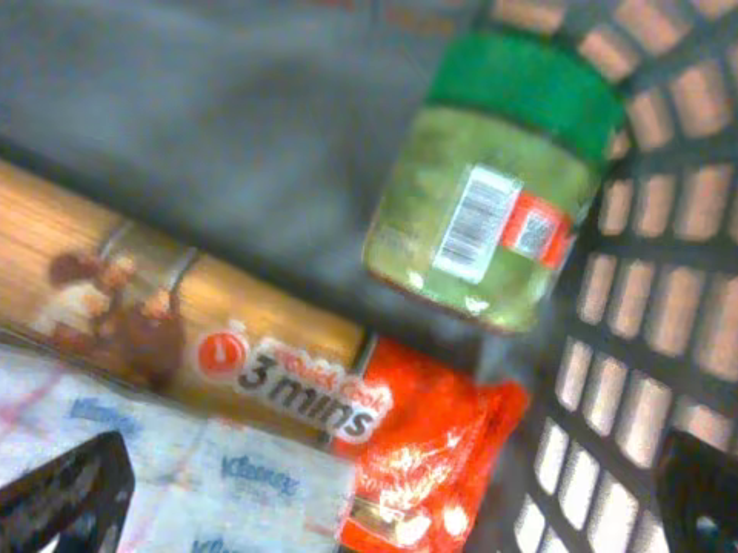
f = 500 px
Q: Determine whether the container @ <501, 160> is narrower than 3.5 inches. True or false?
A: true
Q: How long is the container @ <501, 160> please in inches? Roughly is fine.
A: Looks like 4 inches.
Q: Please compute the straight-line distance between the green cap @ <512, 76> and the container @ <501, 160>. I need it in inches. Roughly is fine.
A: Best guess: 1 inch.
